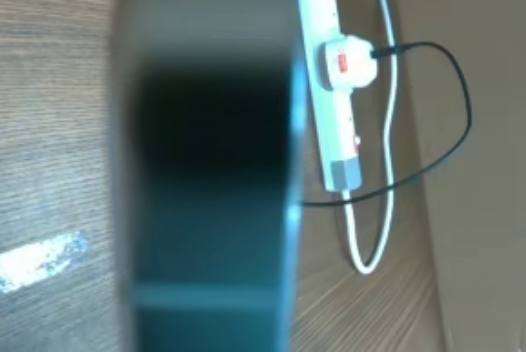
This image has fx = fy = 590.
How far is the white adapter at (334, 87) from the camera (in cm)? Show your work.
True size ≈ 5.4 cm
Endpoints: (312, 91), (368, 83)
Size in the image = √((368 − 312)² + (91 − 83)²) = 57 px
Depth = focal length × true size ÷ size in the image = 590 × 5.4 ÷ 57 = 55.9 cm
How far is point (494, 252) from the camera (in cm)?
88.5
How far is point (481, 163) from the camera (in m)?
0.870
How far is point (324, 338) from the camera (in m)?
0.550
